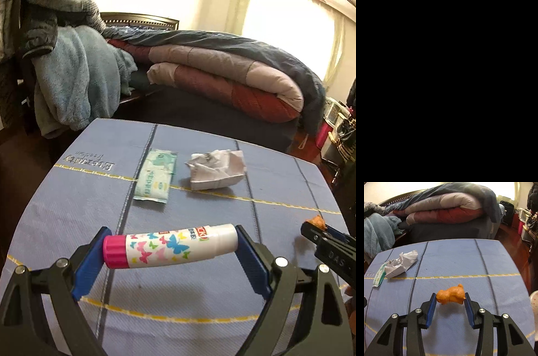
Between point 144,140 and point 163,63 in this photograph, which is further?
point 163,63

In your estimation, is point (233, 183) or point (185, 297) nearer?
point (185, 297)

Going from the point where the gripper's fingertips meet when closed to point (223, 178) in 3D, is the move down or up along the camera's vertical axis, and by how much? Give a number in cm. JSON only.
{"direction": "up", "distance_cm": 3.8}

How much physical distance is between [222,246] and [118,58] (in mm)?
611

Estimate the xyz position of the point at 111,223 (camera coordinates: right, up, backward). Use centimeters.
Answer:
(-7.4, -5.0, -17.2)

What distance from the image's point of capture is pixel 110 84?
0.440 meters

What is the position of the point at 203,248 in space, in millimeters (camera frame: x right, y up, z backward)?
(16, -43, -95)

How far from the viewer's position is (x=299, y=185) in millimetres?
271

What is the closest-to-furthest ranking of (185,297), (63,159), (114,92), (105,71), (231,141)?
(185,297), (63,159), (231,141), (105,71), (114,92)

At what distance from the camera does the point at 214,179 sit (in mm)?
209

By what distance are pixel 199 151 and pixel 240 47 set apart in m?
0.382

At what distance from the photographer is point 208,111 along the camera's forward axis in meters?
0.510

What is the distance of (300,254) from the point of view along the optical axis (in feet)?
0.559

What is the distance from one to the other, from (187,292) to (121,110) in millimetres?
605

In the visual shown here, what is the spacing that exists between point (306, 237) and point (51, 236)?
310 millimetres

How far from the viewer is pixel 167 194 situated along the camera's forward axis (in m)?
0.199

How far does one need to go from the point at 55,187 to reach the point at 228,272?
0.800ft

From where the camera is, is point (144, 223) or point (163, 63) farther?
point (163, 63)

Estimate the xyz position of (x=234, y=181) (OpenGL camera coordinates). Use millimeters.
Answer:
(76, -4, -216)

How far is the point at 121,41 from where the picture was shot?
2.002ft

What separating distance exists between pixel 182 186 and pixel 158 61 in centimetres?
57.3

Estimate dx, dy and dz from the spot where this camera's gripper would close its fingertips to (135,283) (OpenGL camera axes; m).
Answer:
(-0.035, -0.061, -0.003)

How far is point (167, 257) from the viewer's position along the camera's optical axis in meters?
0.092

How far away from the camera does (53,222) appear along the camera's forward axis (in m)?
0.155

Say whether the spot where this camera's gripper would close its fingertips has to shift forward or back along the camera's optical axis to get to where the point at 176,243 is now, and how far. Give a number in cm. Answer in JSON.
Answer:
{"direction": "back", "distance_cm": 3.4}

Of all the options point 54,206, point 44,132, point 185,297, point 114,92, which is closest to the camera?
point 185,297

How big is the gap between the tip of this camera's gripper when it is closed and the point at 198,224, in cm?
6.7
